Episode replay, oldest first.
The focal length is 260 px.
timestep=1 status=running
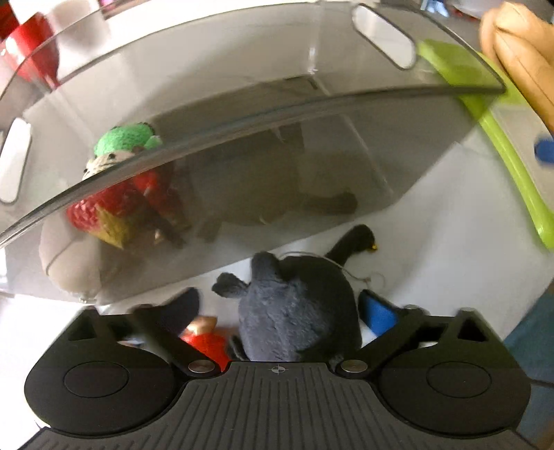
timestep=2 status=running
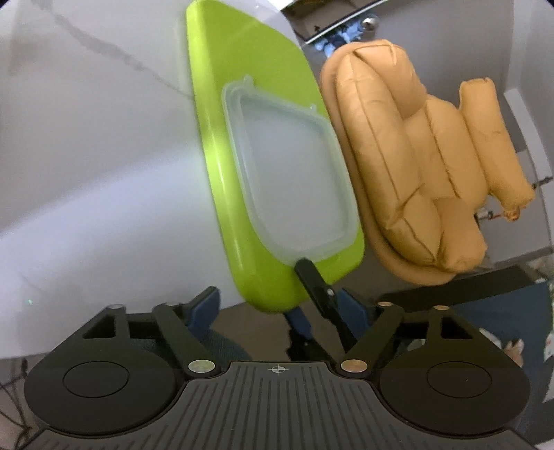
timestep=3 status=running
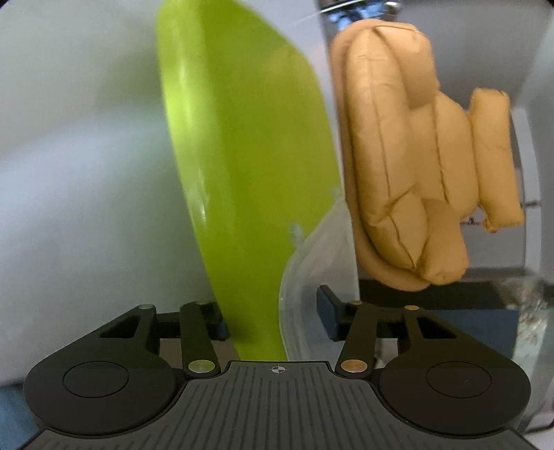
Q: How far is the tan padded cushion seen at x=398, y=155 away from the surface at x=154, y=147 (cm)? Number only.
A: 55.2
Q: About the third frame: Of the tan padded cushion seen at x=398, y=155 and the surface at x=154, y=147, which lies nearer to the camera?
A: surface at x=154, y=147
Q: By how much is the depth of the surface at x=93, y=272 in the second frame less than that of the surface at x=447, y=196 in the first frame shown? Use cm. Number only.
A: 8.3
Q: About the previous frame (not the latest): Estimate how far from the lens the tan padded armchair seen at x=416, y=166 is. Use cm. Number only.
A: 64.3
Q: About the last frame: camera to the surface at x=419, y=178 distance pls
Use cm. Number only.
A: 85.9
